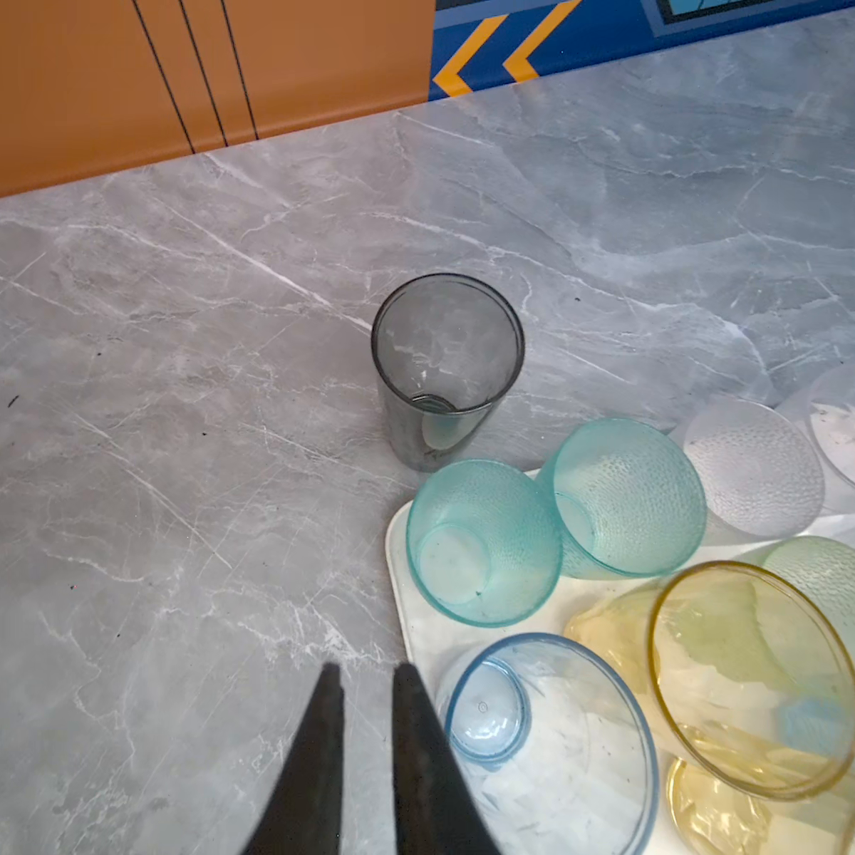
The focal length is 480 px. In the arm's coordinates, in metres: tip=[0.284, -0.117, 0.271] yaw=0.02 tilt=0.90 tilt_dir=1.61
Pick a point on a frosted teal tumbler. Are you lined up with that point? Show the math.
Frosted teal tumbler: at (621, 482)
Spot straight below the gripper: (373, 666)
Offset right in the picture ≈ 0.132 m
Offset up in the picture ≈ 0.083 m
Picture right, in the arm's axes = (cos(yaw), sin(yaw)) = (cos(0.02), sin(0.02)) = (1.000, 0.020)
Picture up, in the arm's axes = (-sin(yaw), cos(yaw)) = (-0.020, 1.000)
Move = offset right · picture right + offset up · picture up = 0.132 · (1.000, 0.020) + 0.083 · (-0.020, 1.000) = (0.130, 0.086) m
New position = tip + move = (0.284, -0.117) + (0.130, 0.086) = (0.414, -0.031) m
Distance to move = √(0.130² + 0.086²) = 0.156 m
Lined up (within 0.02 m)? 0.156 ≥ 0.02, so no
